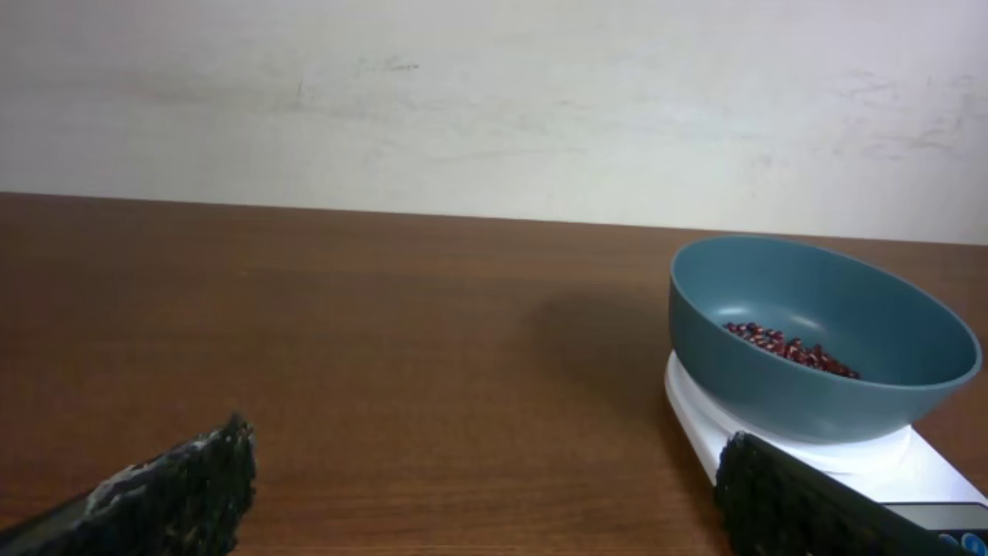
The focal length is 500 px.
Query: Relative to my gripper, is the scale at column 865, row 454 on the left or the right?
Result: The scale at column 865, row 454? right.
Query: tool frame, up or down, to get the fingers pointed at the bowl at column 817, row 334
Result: You'd move down.
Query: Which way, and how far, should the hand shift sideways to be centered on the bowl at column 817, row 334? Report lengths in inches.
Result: About 9.4 in right, I think.
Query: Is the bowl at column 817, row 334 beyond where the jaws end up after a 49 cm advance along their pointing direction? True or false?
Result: false
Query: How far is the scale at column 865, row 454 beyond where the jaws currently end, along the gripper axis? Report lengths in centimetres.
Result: 14.4 cm in the pointing direction.
